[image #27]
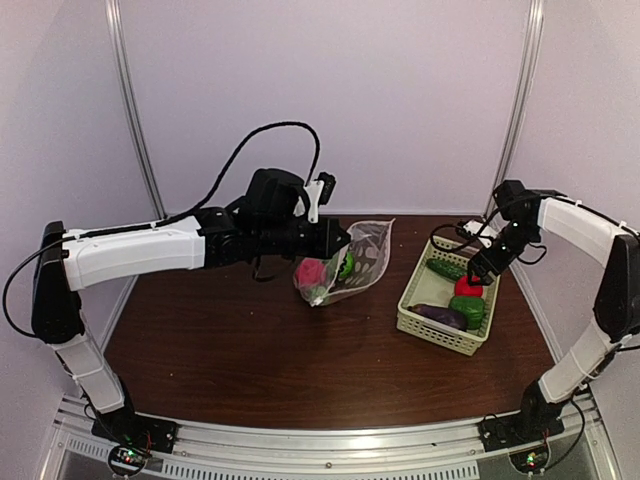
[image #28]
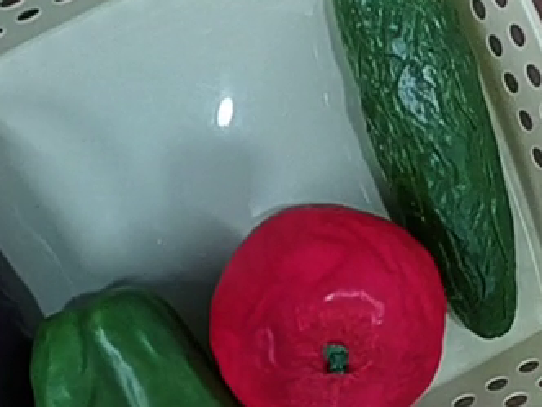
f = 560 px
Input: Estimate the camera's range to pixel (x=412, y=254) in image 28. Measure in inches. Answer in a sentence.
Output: That's 5.8 inches.
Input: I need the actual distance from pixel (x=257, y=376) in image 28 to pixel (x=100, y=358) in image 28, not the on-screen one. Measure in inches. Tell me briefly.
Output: Straight line: 1.7 inches.
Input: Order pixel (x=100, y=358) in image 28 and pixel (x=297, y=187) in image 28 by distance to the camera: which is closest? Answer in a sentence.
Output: It looks like pixel (x=100, y=358) in image 28 is nearer.
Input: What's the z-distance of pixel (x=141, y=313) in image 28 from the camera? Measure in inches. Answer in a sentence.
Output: The camera is 6.0 inches from pixel (x=141, y=313) in image 28.
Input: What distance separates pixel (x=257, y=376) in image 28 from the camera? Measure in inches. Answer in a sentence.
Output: The camera is 5.6 inches from pixel (x=257, y=376) in image 28.
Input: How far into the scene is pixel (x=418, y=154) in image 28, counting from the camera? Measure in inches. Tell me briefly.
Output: Looks like 6.7 inches.
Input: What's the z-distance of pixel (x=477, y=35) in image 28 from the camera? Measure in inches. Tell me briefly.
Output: About 7.6 inches from the camera.
